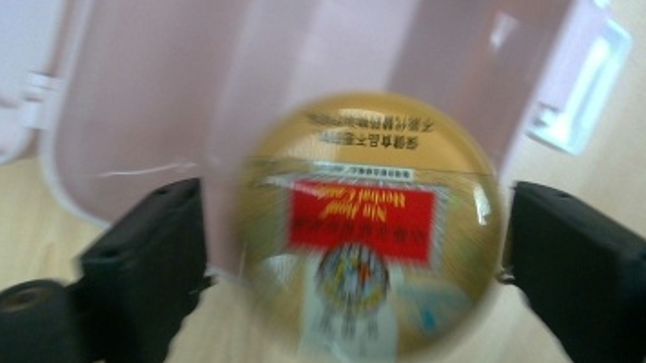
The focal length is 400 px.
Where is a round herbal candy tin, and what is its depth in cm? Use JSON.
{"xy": [369, 207], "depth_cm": 9.0}
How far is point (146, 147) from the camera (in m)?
0.19
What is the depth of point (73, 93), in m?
0.14
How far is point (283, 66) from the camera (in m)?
0.25
